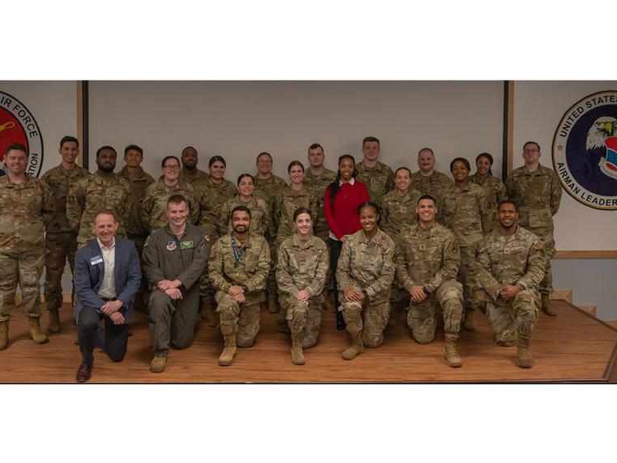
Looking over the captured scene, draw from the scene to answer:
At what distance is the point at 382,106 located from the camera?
6.17m

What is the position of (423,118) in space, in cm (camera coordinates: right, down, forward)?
(132, -130, 619)

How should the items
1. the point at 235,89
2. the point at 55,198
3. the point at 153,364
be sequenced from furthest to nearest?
the point at 235,89 → the point at 55,198 → the point at 153,364

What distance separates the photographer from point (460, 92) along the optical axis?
6.18 m

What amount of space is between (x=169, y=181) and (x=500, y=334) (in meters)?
3.18

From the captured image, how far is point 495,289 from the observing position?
431 centimetres

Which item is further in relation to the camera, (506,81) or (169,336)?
(506,81)

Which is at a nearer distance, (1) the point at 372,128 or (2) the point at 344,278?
(2) the point at 344,278

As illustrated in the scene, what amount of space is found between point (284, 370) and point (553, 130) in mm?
4384

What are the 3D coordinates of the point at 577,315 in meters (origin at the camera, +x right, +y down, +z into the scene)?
(2.72, 0.85, 5.50)

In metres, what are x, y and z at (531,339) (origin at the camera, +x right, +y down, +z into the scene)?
(1.95, 0.94, 4.74)

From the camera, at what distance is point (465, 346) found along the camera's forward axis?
4.52m

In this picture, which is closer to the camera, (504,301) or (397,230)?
(504,301)

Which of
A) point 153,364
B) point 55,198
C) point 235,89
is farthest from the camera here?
point 235,89

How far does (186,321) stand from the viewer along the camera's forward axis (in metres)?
4.28

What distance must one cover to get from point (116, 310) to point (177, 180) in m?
1.56

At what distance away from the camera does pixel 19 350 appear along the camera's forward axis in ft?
14.2

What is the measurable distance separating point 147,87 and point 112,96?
0.41 metres

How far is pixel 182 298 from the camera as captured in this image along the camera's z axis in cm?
426

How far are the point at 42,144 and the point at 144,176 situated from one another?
1.68m

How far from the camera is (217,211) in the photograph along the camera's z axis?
5.29 m

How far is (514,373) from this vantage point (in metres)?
3.98

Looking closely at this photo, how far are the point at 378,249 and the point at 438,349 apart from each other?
37.9 inches
